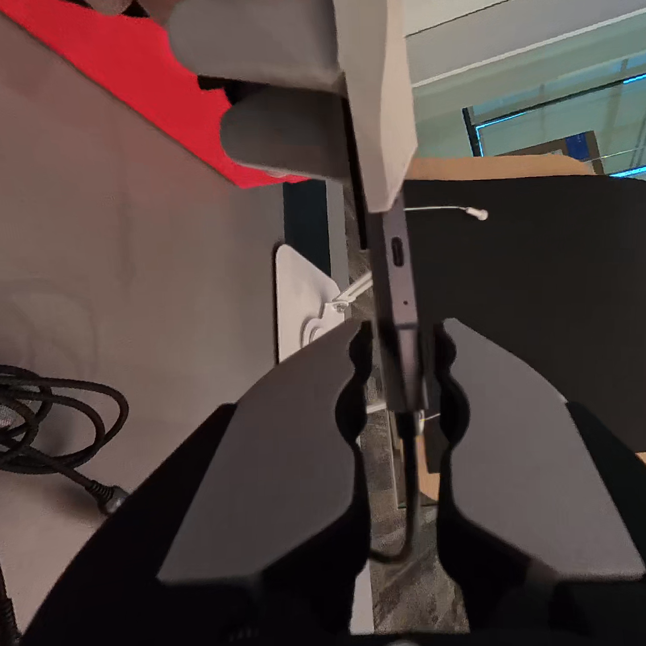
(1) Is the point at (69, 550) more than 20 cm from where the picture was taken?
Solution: Yep
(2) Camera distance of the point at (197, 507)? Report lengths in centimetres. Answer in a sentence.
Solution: It's about 7.7 cm away.
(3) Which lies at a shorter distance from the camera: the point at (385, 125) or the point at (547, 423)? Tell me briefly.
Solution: The point at (547, 423), I think.
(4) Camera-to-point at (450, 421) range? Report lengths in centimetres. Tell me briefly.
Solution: Maybe 9.8 cm.
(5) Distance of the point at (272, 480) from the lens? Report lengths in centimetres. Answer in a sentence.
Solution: The depth is 8.0 cm.
